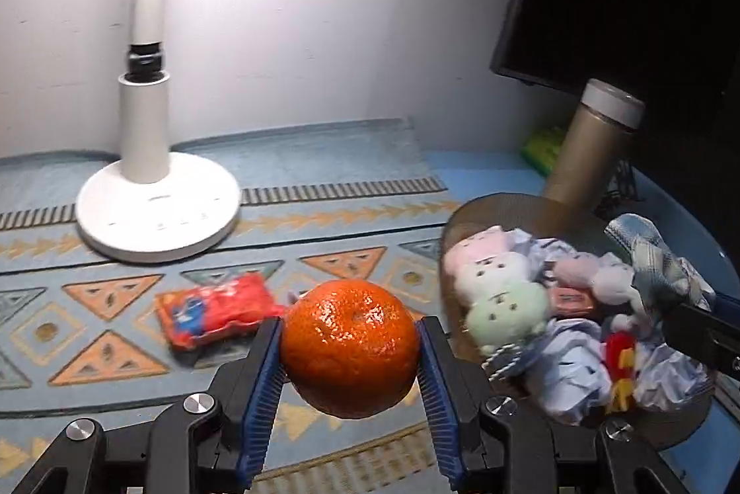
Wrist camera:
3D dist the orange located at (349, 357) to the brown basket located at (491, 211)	11.2 inches.
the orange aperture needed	1.5 inches.
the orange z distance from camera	3.8 inches.
